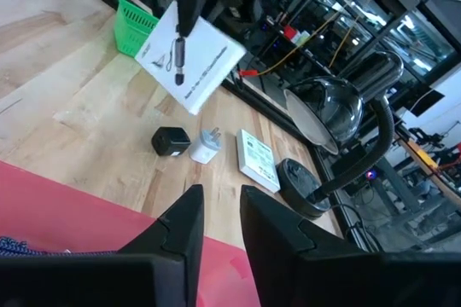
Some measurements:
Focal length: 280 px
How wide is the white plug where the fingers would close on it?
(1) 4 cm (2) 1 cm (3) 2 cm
1
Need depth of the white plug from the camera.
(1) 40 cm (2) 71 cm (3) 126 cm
1
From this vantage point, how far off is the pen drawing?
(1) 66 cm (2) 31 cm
2
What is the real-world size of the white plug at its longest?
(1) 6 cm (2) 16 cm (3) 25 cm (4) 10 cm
1
